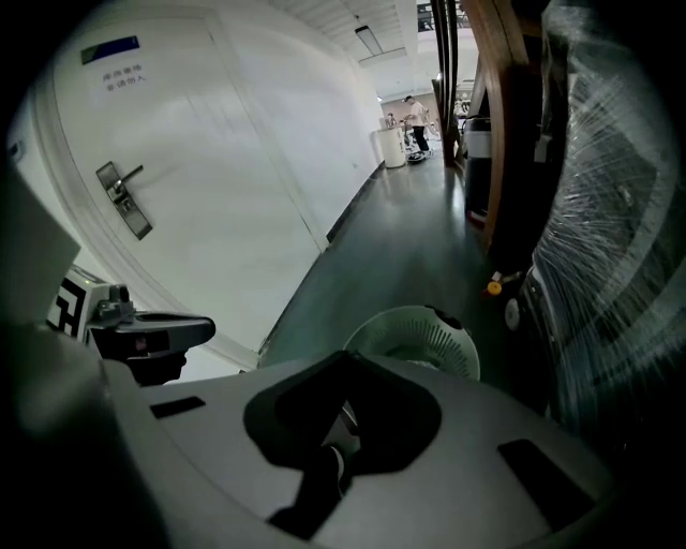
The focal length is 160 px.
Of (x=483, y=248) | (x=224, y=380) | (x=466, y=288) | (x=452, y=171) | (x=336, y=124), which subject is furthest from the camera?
(x=452, y=171)

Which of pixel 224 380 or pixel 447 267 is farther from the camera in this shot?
pixel 447 267

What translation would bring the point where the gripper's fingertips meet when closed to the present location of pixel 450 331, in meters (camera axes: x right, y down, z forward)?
(0.292, 0.108, 0.282)

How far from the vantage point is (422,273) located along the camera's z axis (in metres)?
0.855

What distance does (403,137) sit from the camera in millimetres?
2371

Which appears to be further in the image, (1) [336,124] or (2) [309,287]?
(1) [336,124]

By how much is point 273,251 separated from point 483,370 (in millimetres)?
1171

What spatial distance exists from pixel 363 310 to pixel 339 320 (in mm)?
140

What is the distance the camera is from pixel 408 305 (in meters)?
0.760

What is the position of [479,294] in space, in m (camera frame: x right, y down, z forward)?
(0.635, 0.101, 0.647)

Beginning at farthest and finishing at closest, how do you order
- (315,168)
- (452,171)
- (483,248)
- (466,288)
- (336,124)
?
(452,171)
(336,124)
(315,168)
(483,248)
(466,288)

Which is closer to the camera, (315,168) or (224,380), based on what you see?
(224,380)

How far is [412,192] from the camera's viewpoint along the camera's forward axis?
1.639 meters

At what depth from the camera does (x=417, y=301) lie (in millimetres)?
755

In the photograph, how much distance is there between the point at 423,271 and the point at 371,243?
47.5 cm

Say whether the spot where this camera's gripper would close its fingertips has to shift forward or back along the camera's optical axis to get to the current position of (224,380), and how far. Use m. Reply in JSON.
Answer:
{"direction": "back", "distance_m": 0.054}

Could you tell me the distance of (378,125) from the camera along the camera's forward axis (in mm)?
2937

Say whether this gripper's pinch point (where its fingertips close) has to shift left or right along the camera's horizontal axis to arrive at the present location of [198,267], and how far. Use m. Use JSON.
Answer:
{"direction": "left", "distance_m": 0.628}

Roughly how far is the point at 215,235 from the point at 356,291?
780 millimetres

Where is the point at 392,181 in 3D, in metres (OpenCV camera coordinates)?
(0.649, -1.300, 2.078)

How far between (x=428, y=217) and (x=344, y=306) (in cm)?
98.9

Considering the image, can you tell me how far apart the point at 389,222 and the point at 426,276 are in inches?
26.48

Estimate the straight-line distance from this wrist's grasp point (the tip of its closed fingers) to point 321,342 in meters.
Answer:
0.742

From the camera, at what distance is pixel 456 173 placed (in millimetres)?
1708

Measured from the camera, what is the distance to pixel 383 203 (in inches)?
65.24

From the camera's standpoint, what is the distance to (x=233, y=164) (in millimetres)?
626

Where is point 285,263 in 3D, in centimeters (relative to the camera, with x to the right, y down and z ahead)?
(-39.7, -6.5, 100.8)
